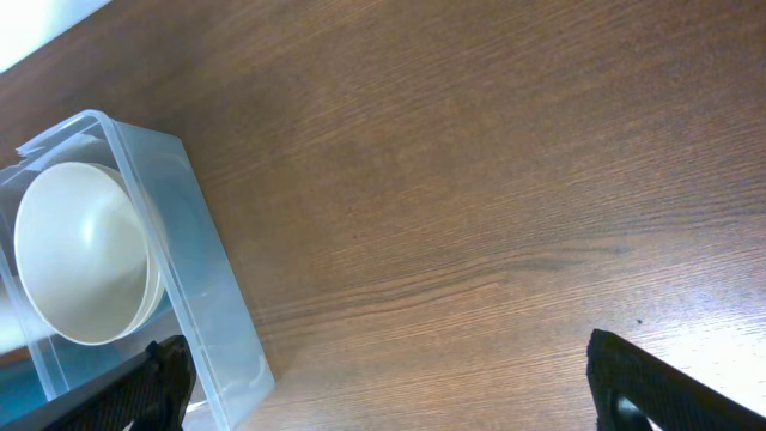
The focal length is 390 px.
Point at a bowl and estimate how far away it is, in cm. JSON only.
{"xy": [89, 274], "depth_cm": 41.6}
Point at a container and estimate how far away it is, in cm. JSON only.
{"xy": [204, 313], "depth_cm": 34.8}
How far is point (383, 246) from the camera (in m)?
0.369
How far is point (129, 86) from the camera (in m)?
0.439
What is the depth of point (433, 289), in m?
0.359
